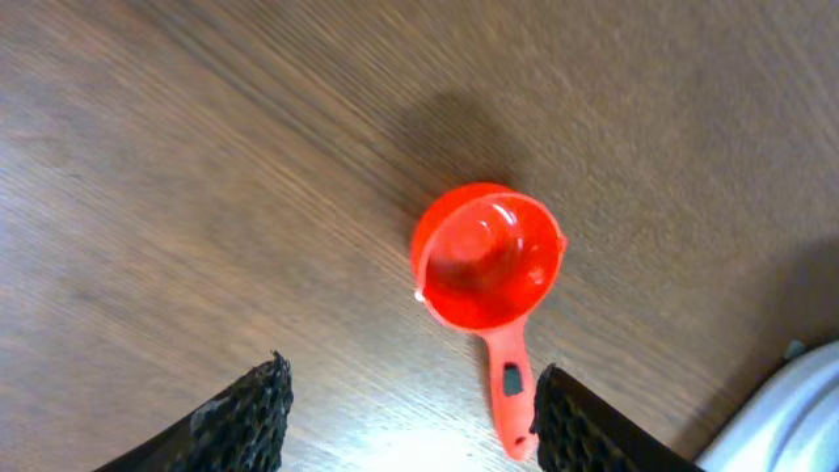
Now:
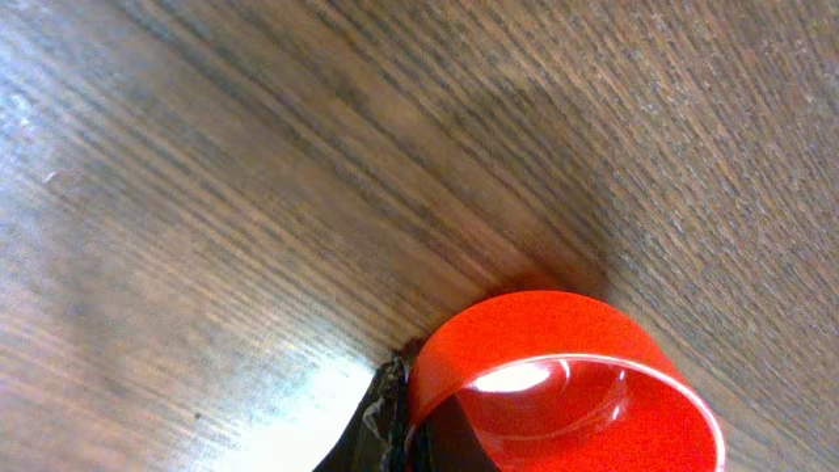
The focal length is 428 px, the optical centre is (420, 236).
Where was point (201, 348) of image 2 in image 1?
[297, 278]
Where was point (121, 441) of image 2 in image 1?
[251, 342]
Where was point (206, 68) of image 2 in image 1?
[306, 137]
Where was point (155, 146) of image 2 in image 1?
[282, 172]
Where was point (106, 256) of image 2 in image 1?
[255, 228]
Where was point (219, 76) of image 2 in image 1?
[311, 140]
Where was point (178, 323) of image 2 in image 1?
[287, 264]
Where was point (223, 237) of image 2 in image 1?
[311, 215]
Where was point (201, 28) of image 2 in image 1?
[304, 121]
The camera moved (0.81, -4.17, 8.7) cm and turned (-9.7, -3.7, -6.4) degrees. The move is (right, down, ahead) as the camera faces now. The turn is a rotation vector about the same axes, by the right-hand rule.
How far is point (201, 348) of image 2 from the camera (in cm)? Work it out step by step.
Same point in image 1: (297, 278)
Lens distortion: small
Corrected for the turn = (297, 278) rotated by (9.7, 3.7, 6.4) degrees = (327, 193)
Disparity in y = 193 - 348 = -155 px
Pixels from centre = 193 - 236 = -43 px
Depth = (focal length × move down - pixels from centre × move ahead) / disparity = (428 × (-4.17) - (-43) × 8.7) / (-155) = (-1784.76 - (-374.1)) / (-155) = -1410.66 / (-155) = 9.1 cm
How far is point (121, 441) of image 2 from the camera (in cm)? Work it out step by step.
Same point in image 1: (251, 342)
Lens distortion: small
Corrected for the turn = (251, 342) rotated by (9.7, 3.7, 6.4) degrees = (279, 249)
Disparity in y = 249 - 441 = -192 px
Pixels from centre = 249 - 236 = 13 px
Depth = (focal length × move down - pixels from centre × move ahead) / disparity = (428 × (-4.17) - 13 × 8.7) / (-192) = (-1784.76 - 113.1) / (-192) = -1897.86 / (-192) = 9.9 cm
